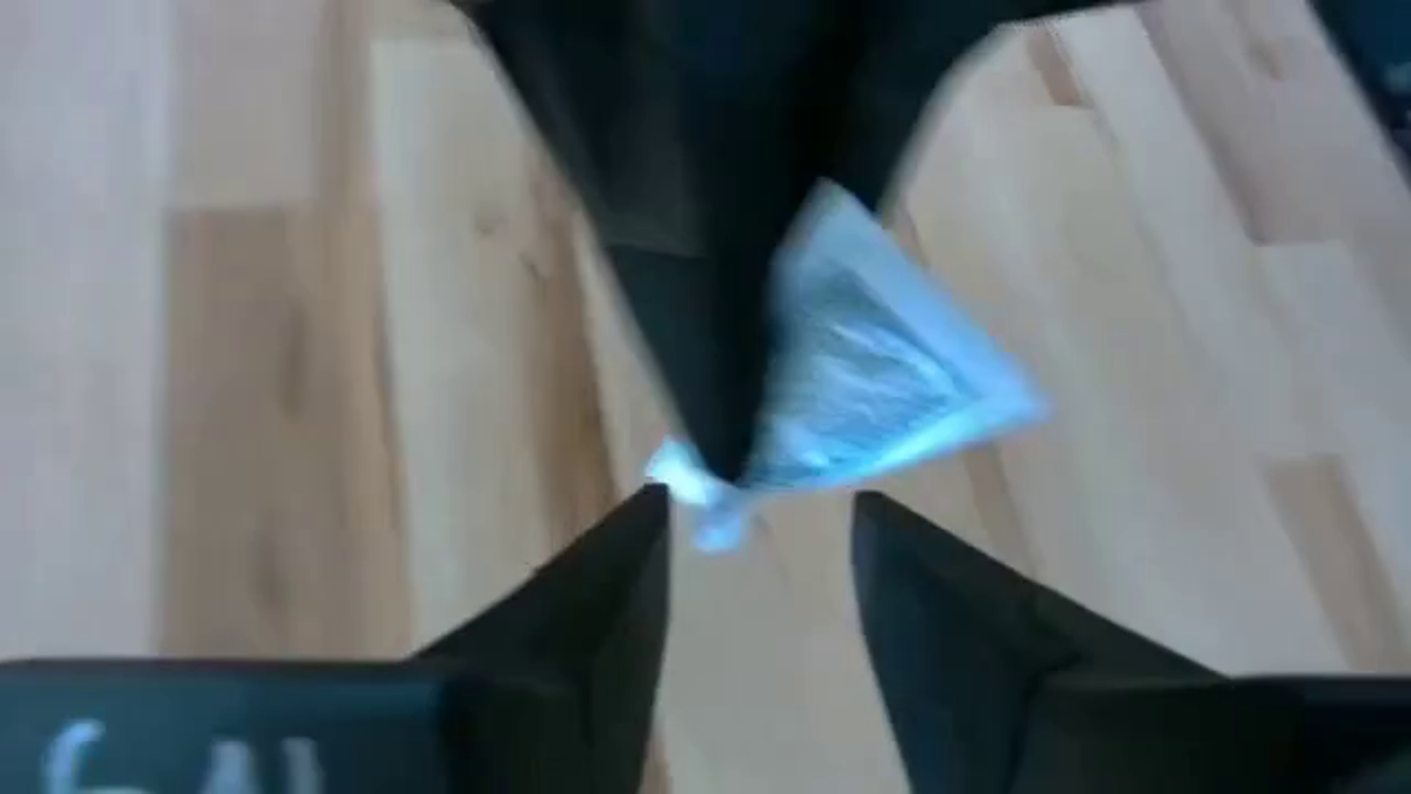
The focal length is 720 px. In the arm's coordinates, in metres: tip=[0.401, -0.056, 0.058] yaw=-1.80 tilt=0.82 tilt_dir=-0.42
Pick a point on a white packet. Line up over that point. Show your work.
White packet: pixel (894, 387)
Going straight down, the gripper lands at: (713, 593)
Error right in the picture ≈ 0.006 m
Error up in the picture ≈ 0.009 m
Picture right, in the arm's axes = (cos(yaw), sin(yaw)) = (cos(-1.80), sin(-1.80)) = (-0.227, -0.974)
Picture up, in the arm's axes = (-sin(yaw), cos(yaw)) = (0.974, -0.227)
Move = error right × picture right + error up × picture up = 0.006 × (-0.227, -0.974) + 0.009 × (0.974, -0.227) = (0.007, -0.008) m
Goal = tip + move = (0.401, -0.056) + (0.007, -0.008) = (0.408, -0.064) m
Distance to move = √(0.007² + (-0.008)²) = 0.011 m
Lined up before moving (within 0.02 m)? 0.011 < 0.02, so yes
